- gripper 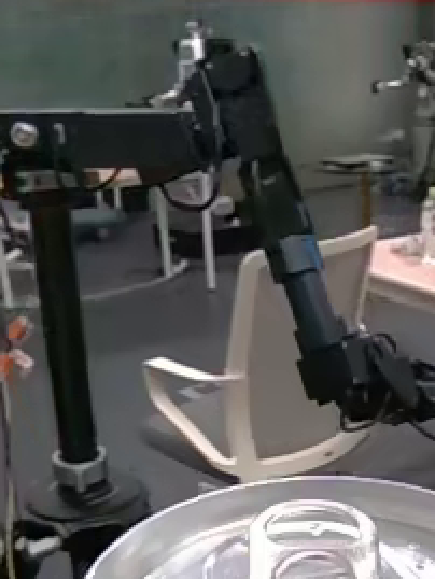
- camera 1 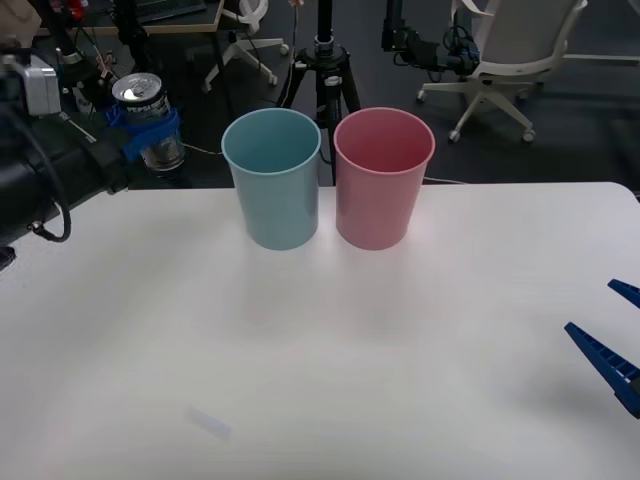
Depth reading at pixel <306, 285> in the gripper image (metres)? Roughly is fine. 0.6 m
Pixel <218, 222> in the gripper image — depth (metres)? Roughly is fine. 6.1 m
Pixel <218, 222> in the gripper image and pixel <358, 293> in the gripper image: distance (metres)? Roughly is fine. 4.2 m
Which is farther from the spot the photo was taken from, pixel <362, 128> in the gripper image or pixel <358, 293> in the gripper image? pixel <362, 128> in the gripper image
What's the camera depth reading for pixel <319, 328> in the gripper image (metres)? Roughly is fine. 0.6 m
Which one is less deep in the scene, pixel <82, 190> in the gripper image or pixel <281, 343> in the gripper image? pixel <82, 190> in the gripper image
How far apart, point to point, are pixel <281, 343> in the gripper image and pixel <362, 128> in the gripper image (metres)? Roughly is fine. 6.5 m
